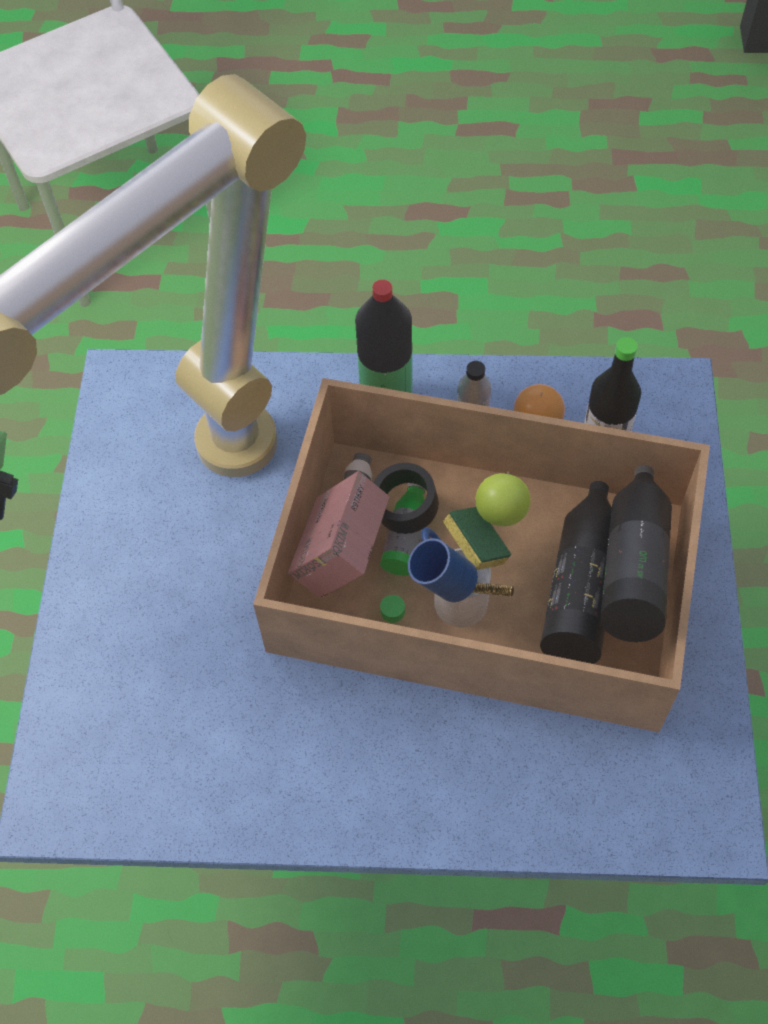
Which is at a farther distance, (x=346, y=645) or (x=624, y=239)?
(x=624, y=239)

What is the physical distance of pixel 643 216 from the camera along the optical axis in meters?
3.304

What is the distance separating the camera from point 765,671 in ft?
8.785

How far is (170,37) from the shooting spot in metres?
3.681

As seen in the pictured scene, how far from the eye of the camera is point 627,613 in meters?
1.740

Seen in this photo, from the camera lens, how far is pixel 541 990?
2.376 metres

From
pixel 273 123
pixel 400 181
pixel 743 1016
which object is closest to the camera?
pixel 273 123

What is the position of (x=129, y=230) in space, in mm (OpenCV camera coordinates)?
(-311, -344, 1560)

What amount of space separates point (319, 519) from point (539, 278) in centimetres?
151.3

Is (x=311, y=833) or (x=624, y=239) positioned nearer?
(x=311, y=833)

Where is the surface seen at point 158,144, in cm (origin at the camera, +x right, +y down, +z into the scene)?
(-61.3, -99.9, 347.2)

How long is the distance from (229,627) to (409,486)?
36.2 cm

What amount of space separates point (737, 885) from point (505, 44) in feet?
7.826

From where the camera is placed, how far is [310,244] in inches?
129.29

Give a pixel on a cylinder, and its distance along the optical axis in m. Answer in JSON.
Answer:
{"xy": [392, 608], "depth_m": 1.956}

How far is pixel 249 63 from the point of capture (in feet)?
11.876

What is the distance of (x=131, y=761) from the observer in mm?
1870

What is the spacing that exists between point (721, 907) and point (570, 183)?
1874mm
